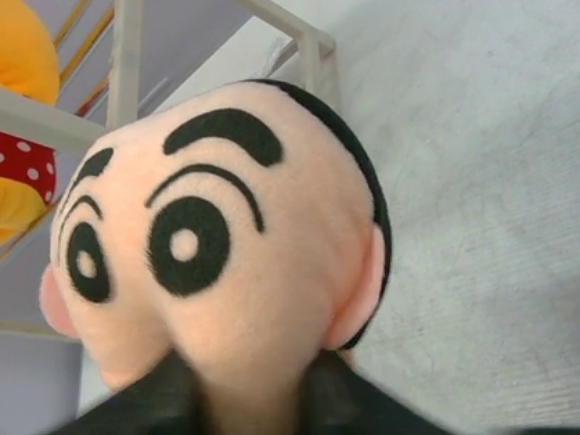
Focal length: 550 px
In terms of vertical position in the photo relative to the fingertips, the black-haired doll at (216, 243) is further up.
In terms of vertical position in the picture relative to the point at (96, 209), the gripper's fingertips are further down.
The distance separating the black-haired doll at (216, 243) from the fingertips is 41 mm.
